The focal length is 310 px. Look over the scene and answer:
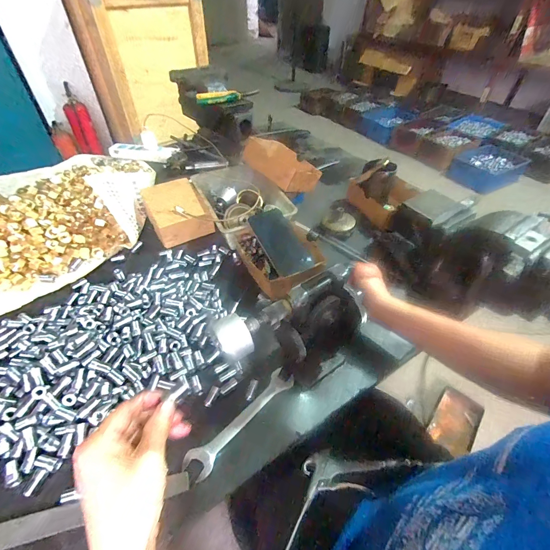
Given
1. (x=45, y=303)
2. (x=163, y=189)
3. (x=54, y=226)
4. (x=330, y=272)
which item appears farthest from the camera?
(x=163, y=189)

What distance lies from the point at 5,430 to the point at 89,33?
1945 millimetres

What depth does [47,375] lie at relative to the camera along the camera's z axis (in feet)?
1.351

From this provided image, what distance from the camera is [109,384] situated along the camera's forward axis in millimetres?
427

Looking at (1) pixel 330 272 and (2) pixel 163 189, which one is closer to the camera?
(1) pixel 330 272

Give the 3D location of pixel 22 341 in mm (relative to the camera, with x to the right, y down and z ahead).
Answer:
(-401, 105, 485)

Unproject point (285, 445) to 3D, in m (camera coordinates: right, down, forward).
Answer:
(0.013, 0.227, 0.407)

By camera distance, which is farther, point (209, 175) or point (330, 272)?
point (209, 175)

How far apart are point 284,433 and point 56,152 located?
2.338 m

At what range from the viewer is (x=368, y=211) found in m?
0.741

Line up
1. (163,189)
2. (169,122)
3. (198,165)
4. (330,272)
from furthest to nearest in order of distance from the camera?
1. (169,122)
2. (198,165)
3. (163,189)
4. (330,272)

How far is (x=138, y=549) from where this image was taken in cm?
21.4

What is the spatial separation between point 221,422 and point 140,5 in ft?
6.637

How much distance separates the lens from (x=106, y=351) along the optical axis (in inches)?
17.38

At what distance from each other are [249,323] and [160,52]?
6.349 feet

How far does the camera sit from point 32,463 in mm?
368

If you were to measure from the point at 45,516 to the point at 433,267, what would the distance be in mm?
668

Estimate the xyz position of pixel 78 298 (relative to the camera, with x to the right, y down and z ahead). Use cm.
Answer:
(-35.4, 4.3, 55.2)

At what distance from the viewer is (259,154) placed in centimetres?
71.5

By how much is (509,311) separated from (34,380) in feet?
2.438

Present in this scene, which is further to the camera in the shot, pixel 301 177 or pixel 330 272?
pixel 301 177

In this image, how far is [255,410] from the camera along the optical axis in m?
0.422

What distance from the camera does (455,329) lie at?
0.430 m
